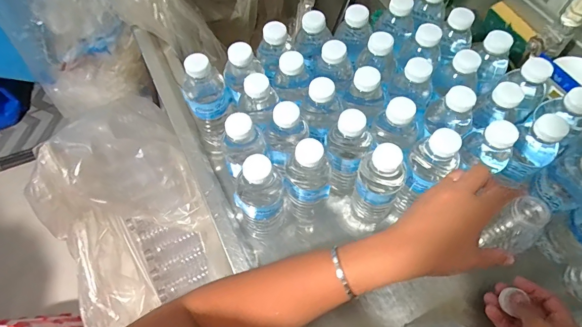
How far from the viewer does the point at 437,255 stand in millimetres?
317

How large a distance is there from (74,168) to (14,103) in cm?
136.5

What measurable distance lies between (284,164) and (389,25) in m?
0.251

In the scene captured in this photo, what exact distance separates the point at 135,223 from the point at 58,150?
12.45 inches

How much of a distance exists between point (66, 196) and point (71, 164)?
80 mm

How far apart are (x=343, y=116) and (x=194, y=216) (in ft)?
1.734

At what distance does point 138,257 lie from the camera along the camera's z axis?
90.6 centimetres

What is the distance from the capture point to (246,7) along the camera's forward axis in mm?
852

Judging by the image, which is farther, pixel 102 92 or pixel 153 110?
pixel 102 92

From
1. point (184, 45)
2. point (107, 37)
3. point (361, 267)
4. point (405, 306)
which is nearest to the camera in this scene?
point (361, 267)

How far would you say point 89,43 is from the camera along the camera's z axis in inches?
44.86

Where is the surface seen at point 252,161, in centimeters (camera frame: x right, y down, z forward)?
(-4.2, -0.2, 37.3)

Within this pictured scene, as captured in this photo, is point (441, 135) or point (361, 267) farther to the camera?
point (441, 135)

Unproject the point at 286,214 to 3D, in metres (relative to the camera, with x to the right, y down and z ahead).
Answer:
(-0.006, 0.075, 0.510)

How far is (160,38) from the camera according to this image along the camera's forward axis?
2.228 ft

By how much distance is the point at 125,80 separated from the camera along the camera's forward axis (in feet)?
3.889

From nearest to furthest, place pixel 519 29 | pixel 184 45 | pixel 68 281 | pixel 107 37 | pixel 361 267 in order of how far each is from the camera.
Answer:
pixel 361 267 < pixel 519 29 < pixel 184 45 < pixel 107 37 < pixel 68 281

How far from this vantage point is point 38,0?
1.063 metres

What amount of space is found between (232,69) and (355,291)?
313mm

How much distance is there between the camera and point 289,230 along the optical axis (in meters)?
0.516

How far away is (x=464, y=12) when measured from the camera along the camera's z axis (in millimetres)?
460

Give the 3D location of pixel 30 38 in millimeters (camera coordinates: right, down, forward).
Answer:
(-835, -401, 1110)

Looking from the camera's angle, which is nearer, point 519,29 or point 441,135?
point 441,135
